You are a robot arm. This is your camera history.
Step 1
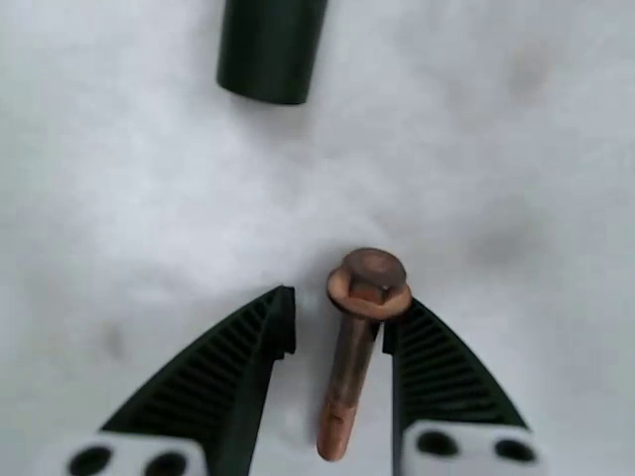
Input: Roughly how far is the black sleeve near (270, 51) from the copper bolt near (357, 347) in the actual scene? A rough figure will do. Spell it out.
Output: Seven centimetres.
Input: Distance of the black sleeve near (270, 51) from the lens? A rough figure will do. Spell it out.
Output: Eight centimetres.
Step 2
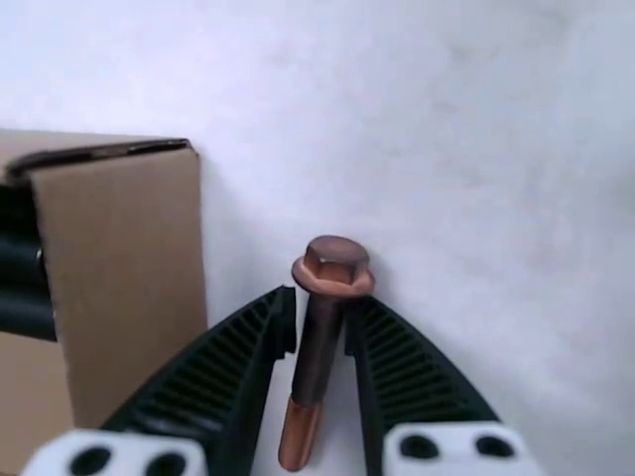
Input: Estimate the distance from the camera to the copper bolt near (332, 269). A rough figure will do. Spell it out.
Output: Twelve centimetres.
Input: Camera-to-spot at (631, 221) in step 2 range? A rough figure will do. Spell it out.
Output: Eleven centimetres.
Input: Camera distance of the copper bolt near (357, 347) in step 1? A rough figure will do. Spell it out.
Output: Eleven centimetres.
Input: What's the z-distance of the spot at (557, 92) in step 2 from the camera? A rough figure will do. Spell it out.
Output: Eleven centimetres.
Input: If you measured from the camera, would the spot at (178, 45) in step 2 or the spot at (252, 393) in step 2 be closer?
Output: The spot at (252, 393) in step 2.
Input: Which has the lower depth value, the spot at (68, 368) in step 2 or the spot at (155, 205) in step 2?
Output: The spot at (68, 368) in step 2.
